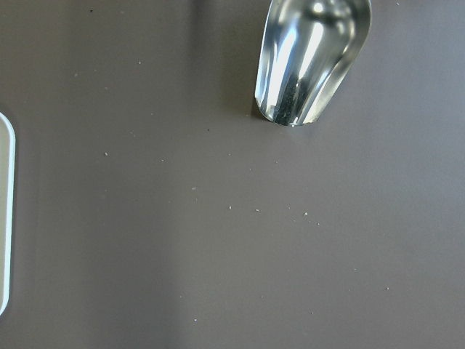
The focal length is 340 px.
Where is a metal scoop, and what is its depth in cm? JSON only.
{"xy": [314, 38], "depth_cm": 32.9}
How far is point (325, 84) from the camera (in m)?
0.329
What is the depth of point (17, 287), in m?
0.337
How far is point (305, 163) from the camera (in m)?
0.355
